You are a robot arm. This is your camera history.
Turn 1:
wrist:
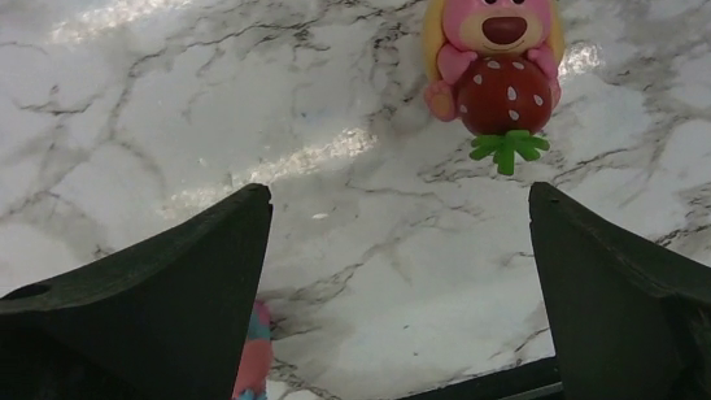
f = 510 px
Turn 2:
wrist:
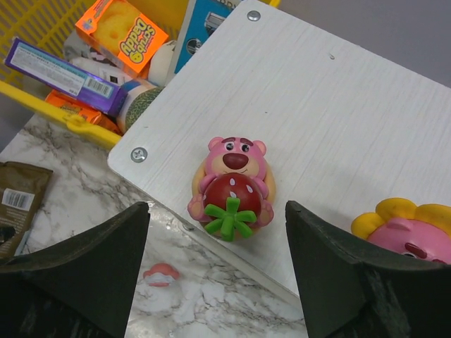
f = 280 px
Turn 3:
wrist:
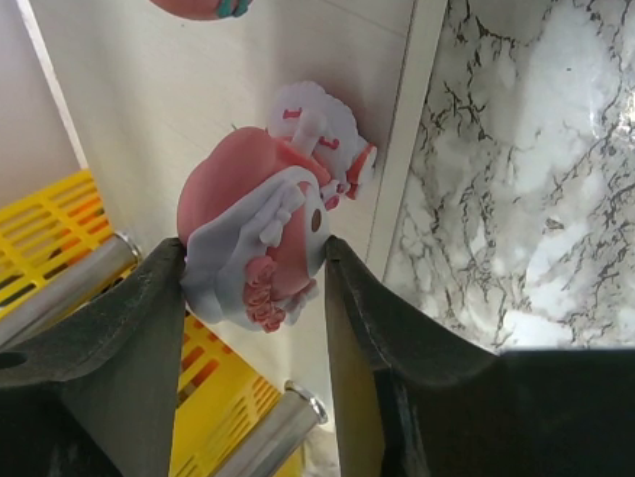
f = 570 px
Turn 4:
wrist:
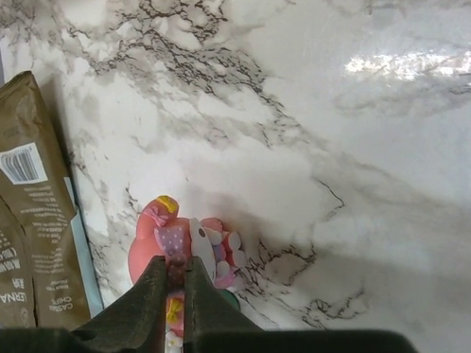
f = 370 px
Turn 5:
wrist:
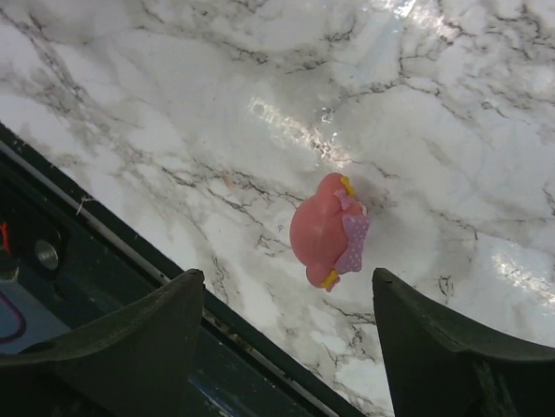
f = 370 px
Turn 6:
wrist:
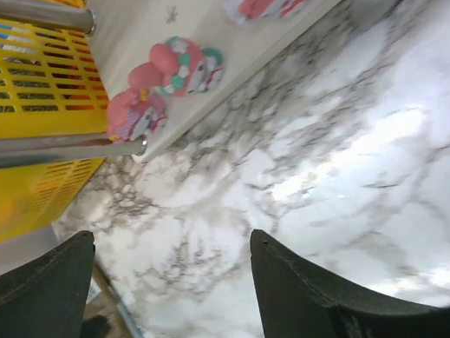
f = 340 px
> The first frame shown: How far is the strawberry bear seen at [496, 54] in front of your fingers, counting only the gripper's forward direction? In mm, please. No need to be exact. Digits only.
47
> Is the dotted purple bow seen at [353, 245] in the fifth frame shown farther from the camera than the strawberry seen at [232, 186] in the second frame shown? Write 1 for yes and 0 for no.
1
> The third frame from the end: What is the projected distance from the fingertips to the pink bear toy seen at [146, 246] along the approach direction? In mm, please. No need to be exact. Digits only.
13
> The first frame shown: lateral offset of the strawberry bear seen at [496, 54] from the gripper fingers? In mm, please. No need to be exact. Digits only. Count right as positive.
+32
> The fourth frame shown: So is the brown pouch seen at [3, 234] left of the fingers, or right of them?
left
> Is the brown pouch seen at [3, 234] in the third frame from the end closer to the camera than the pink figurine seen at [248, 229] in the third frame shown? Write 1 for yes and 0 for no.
0
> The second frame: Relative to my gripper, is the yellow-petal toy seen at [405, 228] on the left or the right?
right
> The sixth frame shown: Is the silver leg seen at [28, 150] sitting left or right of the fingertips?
left
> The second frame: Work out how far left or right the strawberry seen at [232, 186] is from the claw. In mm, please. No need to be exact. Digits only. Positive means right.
+8
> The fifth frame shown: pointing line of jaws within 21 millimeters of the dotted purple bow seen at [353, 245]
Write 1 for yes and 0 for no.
0
